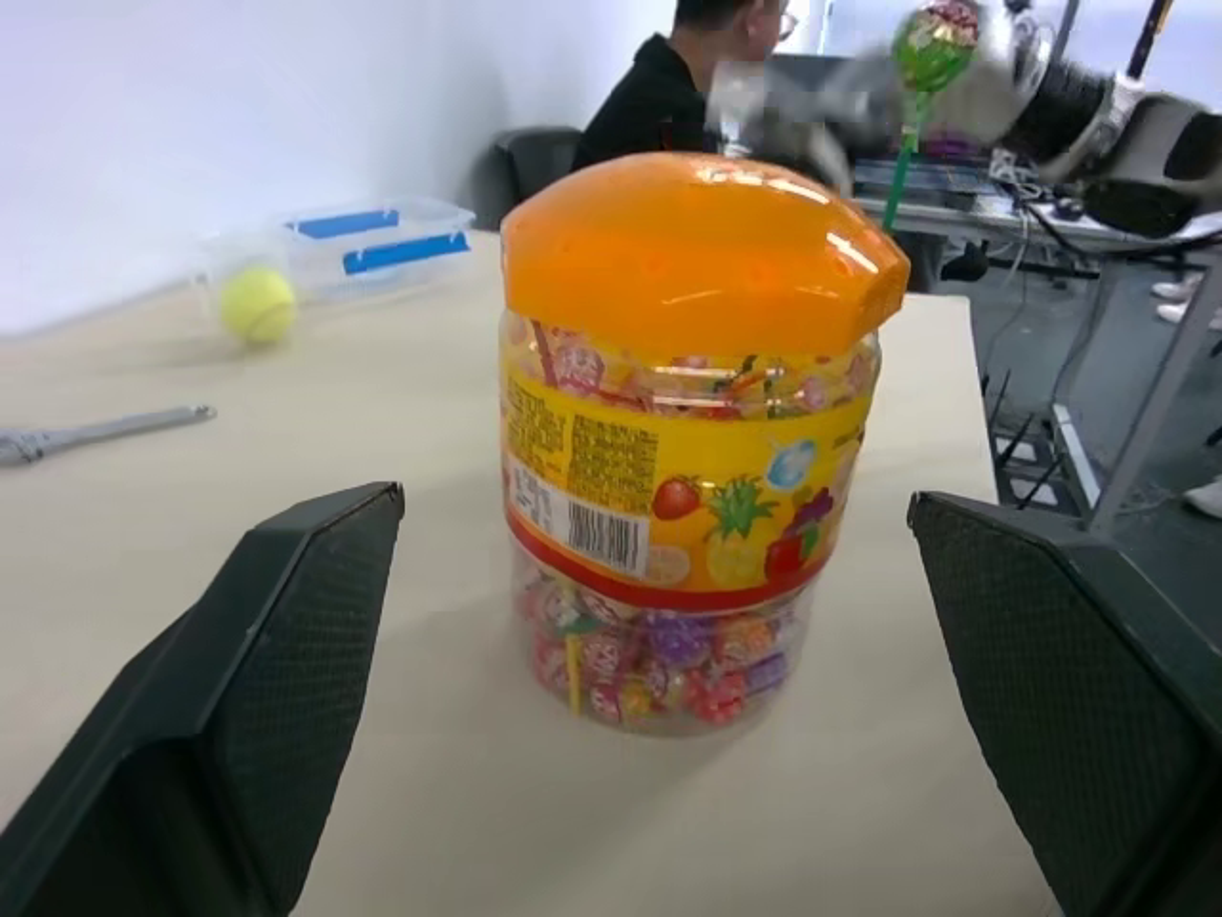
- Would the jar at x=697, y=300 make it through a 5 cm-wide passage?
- no
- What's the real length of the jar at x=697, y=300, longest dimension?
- around 19.5 cm
